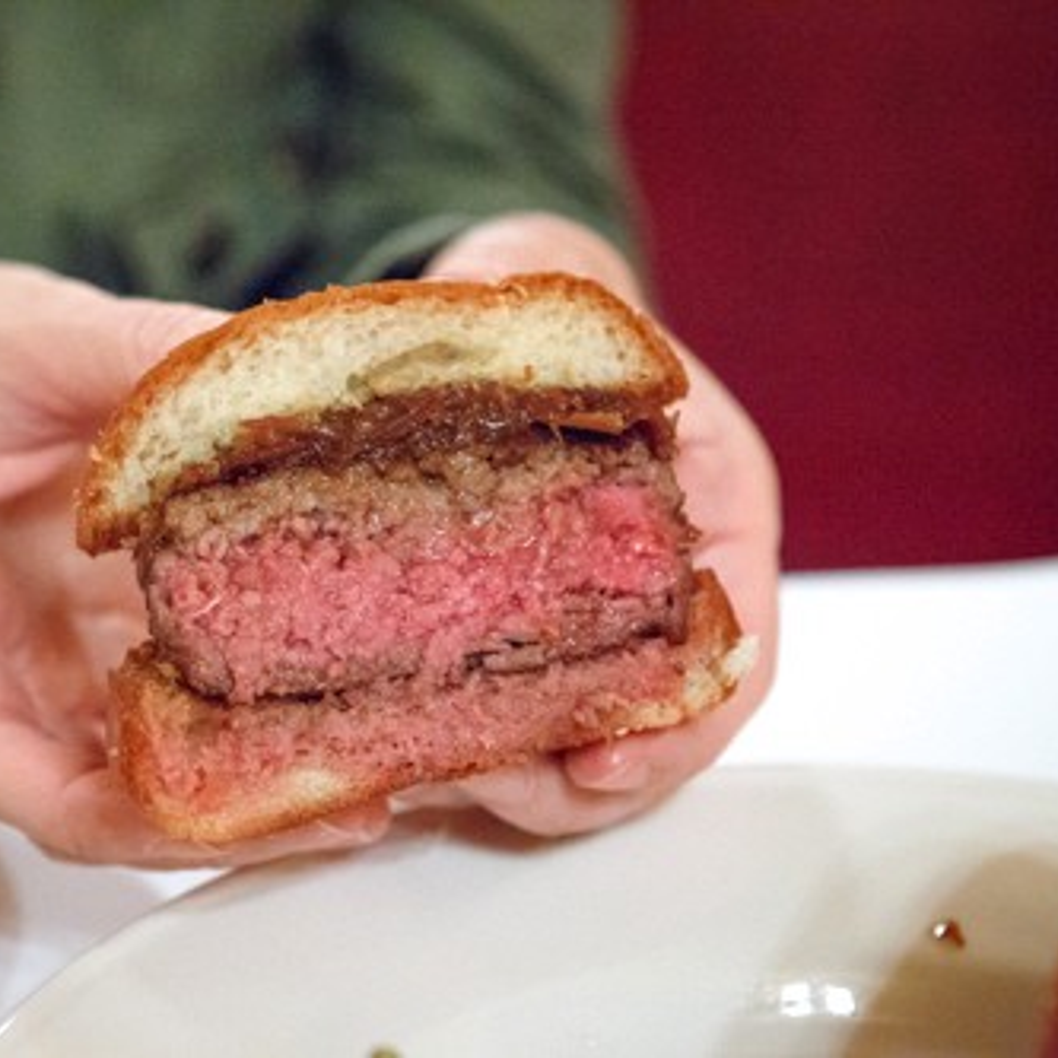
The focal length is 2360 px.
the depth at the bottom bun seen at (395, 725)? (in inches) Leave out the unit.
15.3
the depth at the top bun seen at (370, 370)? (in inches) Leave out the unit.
15.0
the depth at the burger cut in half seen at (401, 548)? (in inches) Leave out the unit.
15.3
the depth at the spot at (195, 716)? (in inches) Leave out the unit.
15.2
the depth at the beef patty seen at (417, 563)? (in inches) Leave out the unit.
15.4
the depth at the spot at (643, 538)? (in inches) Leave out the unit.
15.5
